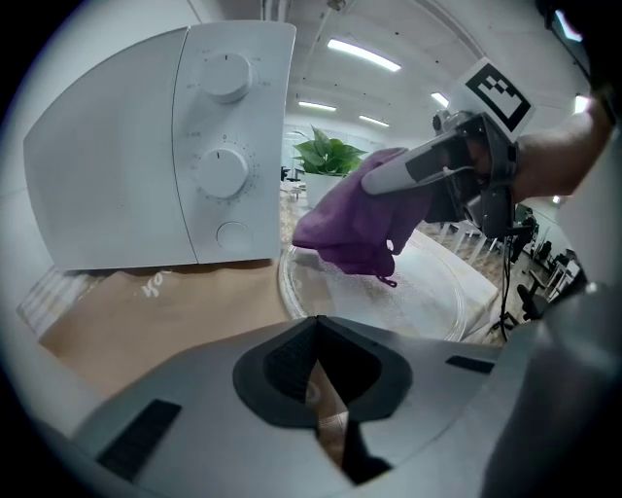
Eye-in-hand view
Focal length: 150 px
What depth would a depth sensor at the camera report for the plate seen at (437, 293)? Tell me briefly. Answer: Maybe 0.153 meters.
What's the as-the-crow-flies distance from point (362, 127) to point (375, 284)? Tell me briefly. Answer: They're about 6.056 meters apart.
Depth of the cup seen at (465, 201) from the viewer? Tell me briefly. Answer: No cup in view, so I can't say.
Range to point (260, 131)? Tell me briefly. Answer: 0.099 meters from the camera.
